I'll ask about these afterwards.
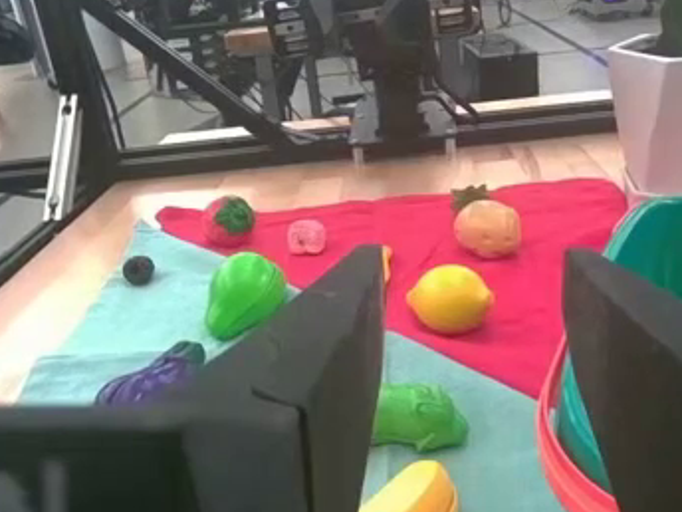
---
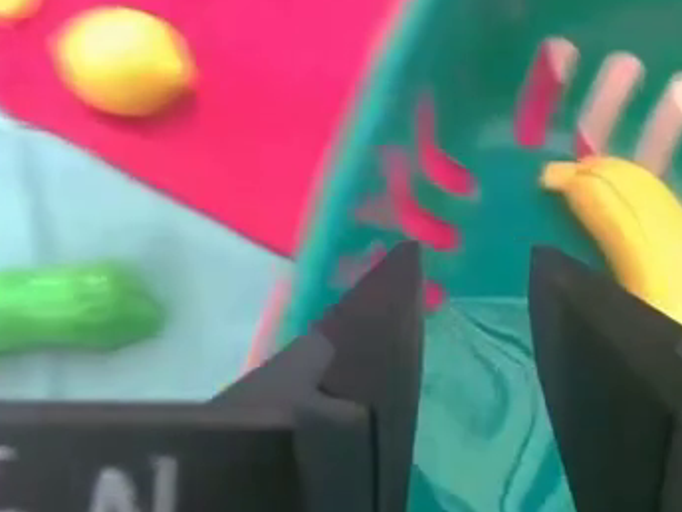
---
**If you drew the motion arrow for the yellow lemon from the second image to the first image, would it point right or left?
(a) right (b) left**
a

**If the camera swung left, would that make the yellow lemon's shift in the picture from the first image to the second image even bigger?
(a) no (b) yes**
a

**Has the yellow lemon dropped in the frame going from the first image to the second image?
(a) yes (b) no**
b

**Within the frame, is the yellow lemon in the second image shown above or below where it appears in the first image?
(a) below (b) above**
b

